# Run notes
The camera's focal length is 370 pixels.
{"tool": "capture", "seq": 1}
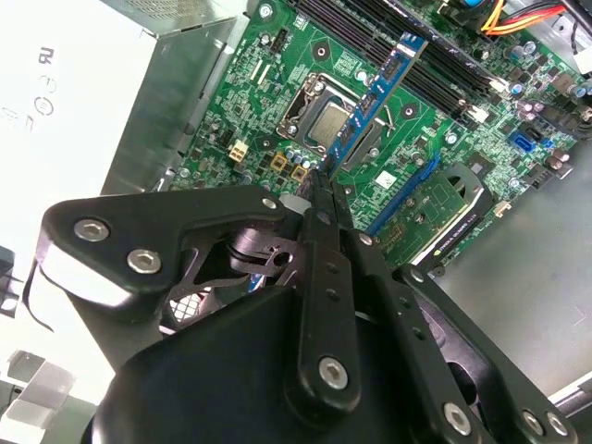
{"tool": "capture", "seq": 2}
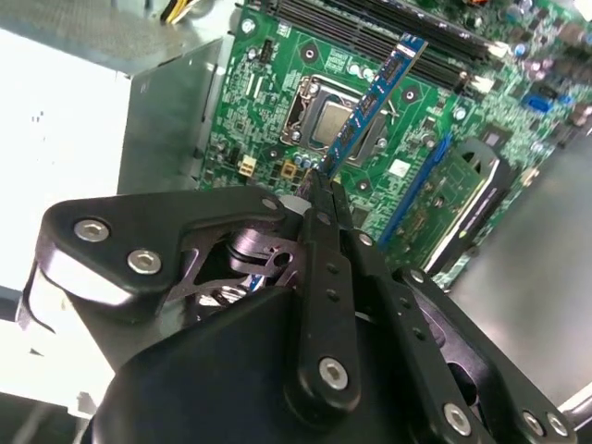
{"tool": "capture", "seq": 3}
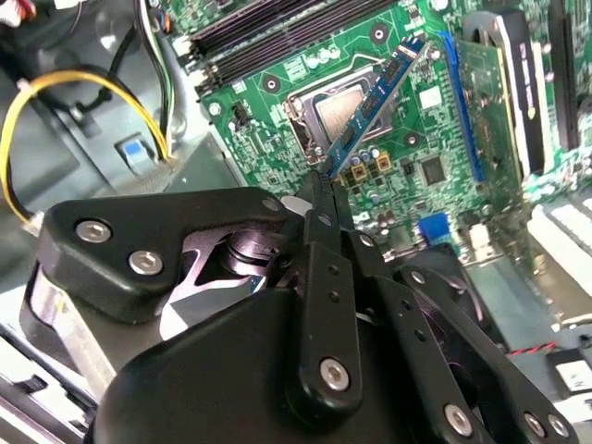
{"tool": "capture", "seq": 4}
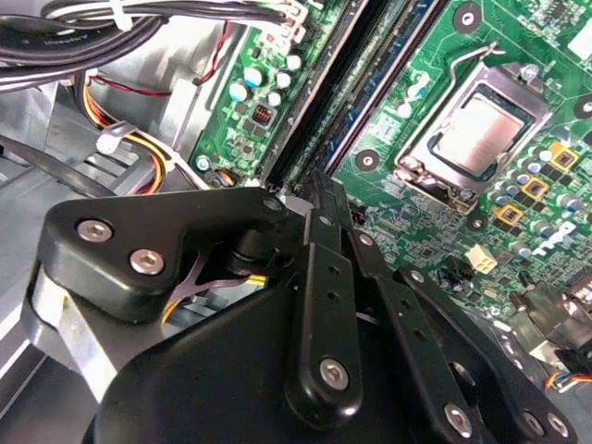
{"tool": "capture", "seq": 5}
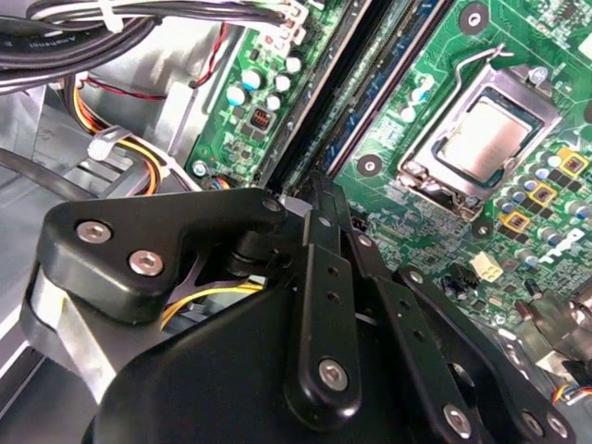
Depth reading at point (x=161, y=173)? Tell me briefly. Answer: The depth of point (x=161, y=173) is 6.8 inches.
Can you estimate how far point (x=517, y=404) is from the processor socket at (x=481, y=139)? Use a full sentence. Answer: Taking depth into account, the processor socket at (x=481, y=139) and point (x=517, y=404) are 4.8 inches apart.
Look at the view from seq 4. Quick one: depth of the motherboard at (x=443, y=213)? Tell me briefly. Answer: The depth of the motherboard at (x=443, y=213) is 8.0 inches.
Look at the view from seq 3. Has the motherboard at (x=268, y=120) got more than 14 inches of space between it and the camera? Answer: no
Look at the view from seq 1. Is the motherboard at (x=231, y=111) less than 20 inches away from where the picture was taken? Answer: yes
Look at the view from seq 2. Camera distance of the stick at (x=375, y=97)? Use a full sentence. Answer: From the lens, the stick at (x=375, y=97) is about 6.8 inches away.
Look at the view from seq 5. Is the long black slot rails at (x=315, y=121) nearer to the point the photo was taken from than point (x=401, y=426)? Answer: no
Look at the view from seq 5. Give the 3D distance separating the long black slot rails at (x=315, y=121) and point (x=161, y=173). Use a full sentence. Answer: The vector from the long black slot rails at (x=315, y=121) to point (x=161, y=173) has a length of 3.0 inches.
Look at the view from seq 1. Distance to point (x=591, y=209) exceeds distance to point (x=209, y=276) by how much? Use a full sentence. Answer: Measured from the camera, point (x=591, y=209) sits behind point (x=209, y=276) by 5.1 inches.
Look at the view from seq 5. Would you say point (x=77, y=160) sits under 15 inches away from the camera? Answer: yes
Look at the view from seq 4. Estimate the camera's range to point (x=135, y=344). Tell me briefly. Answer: Point (x=135, y=344) sits 2.8 inches from the camera.
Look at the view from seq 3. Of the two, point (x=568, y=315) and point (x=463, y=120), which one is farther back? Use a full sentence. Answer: Between point (x=568, y=315) and point (x=463, y=120), the object deeper in the scene is point (x=463, y=120).
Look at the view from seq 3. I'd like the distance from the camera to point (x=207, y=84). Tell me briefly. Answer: Point (x=207, y=84) sits 9.6 inches from the camera.
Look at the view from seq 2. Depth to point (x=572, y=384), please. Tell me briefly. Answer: In camera coordinates, point (x=572, y=384) has a depth of 8.1 inches.
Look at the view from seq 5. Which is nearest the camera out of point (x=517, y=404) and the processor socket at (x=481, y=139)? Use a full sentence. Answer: Between point (x=517, y=404) and the processor socket at (x=481, y=139), the one that comes first in depth is point (x=517, y=404).
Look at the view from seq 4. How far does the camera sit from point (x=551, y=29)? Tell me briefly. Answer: The depth at point (x=551, y=29) is 6.2 inches.
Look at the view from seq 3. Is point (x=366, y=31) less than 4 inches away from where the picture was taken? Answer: no
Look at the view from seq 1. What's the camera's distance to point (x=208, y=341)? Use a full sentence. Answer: The estimated depth of point (x=208, y=341) from the camera is 2.7 inches.
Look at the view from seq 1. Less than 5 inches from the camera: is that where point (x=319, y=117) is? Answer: no
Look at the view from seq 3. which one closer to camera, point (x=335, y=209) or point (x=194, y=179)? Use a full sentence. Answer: Between point (x=194, y=179) and point (x=335, y=209), the nearer to the camera turns out to be point (x=335, y=209).
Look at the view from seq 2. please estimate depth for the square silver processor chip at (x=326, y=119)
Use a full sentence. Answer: The square silver processor chip at (x=326, y=119) sits 10.2 inches from the camera.
